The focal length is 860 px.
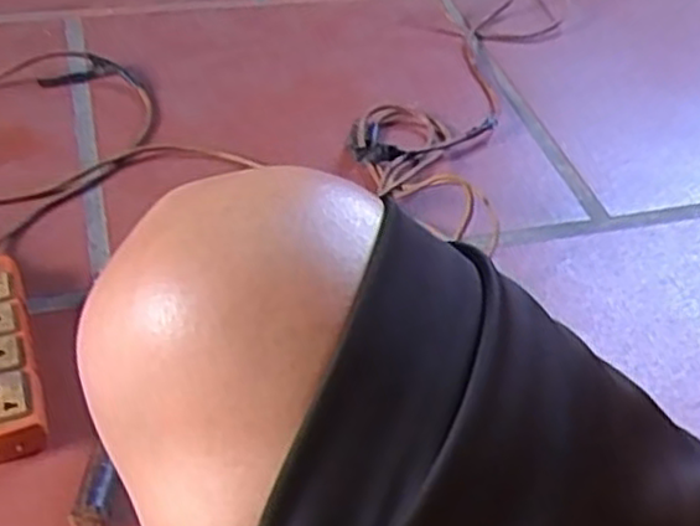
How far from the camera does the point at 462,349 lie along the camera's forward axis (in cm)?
23.2

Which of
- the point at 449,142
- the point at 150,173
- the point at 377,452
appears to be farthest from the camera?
the point at 449,142

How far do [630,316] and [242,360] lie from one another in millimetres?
674

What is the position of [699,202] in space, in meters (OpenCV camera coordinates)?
(0.383, -0.066, 0.950)

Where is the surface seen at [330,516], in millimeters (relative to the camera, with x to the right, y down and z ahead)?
(-5, 65, 221)

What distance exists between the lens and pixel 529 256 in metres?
0.882

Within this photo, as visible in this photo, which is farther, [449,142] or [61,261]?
[449,142]

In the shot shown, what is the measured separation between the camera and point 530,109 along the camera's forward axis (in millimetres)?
1064

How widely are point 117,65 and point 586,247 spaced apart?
60.0 cm

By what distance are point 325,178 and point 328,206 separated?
14 mm

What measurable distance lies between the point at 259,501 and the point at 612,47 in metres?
1.122

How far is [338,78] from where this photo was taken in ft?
3.697

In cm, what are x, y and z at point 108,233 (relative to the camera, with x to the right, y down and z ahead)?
(-24.3, -2.9, 86.6)

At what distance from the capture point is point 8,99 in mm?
989

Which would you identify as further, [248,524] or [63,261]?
[63,261]

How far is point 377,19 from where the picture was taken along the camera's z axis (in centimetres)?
122.0

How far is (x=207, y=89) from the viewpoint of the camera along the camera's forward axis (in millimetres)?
1062

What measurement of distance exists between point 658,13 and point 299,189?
1.214 m

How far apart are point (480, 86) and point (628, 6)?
363mm

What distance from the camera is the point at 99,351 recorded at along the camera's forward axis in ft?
0.769

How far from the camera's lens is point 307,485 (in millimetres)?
219

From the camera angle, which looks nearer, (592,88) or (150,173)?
(150,173)

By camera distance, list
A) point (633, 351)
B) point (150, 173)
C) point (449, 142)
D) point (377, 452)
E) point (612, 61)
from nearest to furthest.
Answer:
point (377, 452) → point (633, 351) → point (150, 173) → point (449, 142) → point (612, 61)
